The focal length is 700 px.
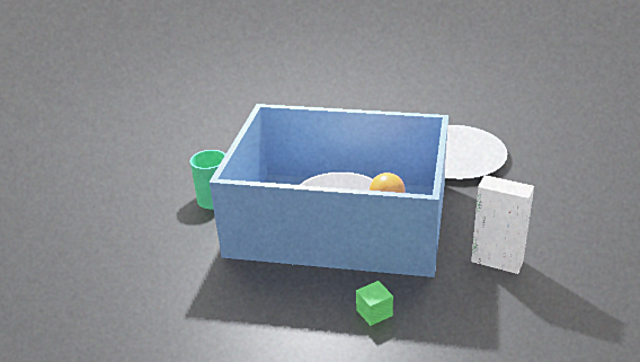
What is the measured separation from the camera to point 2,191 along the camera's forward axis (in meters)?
1.56

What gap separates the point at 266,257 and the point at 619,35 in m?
1.45

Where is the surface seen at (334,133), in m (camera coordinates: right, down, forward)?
(0.030, -0.099, 1.472)

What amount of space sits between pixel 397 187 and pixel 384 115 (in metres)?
0.20

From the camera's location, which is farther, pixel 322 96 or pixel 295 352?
pixel 322 96

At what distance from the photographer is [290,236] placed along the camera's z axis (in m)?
1.27

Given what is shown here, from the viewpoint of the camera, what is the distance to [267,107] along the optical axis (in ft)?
4.83

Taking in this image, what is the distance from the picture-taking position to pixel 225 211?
1269 mm

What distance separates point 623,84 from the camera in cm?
186.7

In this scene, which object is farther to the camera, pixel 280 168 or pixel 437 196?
pixel 280 168

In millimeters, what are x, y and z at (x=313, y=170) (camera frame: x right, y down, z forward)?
(-13, -22, 1534)

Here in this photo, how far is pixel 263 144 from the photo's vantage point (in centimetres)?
151.3

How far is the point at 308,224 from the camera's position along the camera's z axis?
49.13 inches

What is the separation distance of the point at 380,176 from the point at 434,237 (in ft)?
0.53

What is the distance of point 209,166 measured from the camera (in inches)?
58.79

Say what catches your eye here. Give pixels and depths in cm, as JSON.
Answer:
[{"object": "box", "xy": [501, 223], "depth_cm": 121.0}, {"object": "block", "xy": [374, 302], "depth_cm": 114.4}]

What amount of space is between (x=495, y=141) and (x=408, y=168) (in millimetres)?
263
